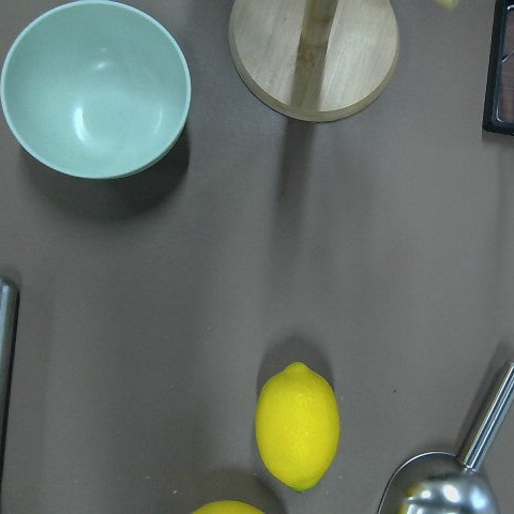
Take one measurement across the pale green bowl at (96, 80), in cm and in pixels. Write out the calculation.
Actual size ≈ 13.3 cm
Edges: (0, 89), (190, 89)
Apparent size = 190 - 0 = 190 px
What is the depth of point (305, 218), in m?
0.425
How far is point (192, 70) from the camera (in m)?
0.427
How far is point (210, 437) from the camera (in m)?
0.401
